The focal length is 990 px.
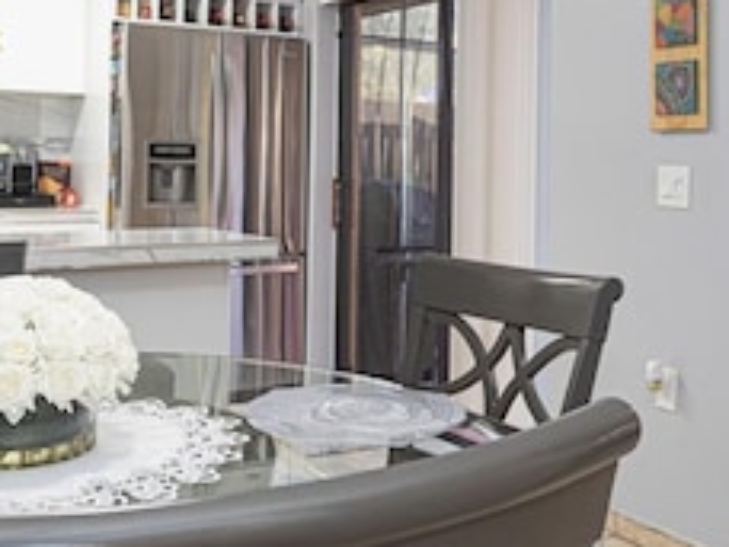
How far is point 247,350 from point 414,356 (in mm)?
2833

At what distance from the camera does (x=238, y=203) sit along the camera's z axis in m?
4.59

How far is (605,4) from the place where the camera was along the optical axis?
3.18m

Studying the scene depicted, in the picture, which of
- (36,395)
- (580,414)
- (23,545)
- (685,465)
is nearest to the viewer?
(23,545)

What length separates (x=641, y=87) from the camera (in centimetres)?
309

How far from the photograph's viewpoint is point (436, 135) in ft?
14.6

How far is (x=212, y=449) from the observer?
4.51ft

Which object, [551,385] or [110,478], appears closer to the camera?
[110,478]

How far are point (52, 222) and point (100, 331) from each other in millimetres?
3409

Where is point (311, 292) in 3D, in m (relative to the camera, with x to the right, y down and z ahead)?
(-0.25, 0.08, 4.87)

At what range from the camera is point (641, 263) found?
3.11 meters

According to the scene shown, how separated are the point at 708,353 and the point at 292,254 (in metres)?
2.32

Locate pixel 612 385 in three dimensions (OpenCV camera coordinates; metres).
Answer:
(0.80, 0.35, 3.18)

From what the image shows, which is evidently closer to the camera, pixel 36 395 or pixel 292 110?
pixel 36 395

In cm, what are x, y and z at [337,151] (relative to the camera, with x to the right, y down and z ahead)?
(-13, -61, 487)

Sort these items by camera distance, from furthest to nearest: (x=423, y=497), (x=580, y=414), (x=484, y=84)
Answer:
1. (x=484, y=84)
2. (x=580, y=414)
3. (x=423, y=497)

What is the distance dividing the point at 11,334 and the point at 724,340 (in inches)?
88.1

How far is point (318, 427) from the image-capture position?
4.96 feet

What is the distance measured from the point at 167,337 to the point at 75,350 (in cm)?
153

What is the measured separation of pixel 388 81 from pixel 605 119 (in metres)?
1.58

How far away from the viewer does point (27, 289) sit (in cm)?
123

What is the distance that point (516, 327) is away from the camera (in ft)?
6.14

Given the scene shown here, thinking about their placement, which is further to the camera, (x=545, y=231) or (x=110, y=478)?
(x=545, y=231)
